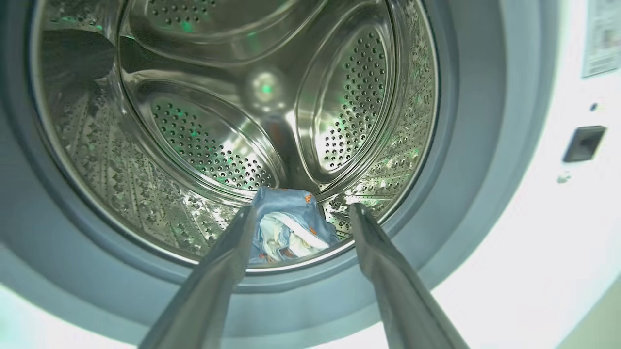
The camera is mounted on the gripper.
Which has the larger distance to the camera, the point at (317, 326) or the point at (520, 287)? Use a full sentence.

For the point at (317, 326) versus the point at (520, 287), the deeper object is the point at (317, 326).

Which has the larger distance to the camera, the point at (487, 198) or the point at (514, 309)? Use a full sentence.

For the point at (487, 198) versus the point at (514, 309), the deeper object is the point at (514, 309).

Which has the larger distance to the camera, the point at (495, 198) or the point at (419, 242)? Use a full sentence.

For the point at (495, 198) versus the point at (419, 242), the deeper object is the point at (419, 242).

